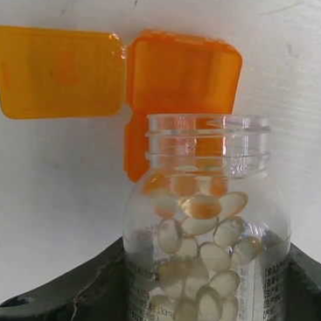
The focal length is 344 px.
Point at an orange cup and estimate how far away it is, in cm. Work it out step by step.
Position in the image: (182, 69)
Endpoints: (0, 102), (232, 107)
Size in the image = √((232 - 0)² + (107 - 102)²) = 232 px
Real size ≈ 7.7 cm
Depth = focal length · real size / size in the image = 344 · 7.7 / 232 = 11.4 cm
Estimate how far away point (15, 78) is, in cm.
10.4
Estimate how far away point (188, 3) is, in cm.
12.7
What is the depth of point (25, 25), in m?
0.13
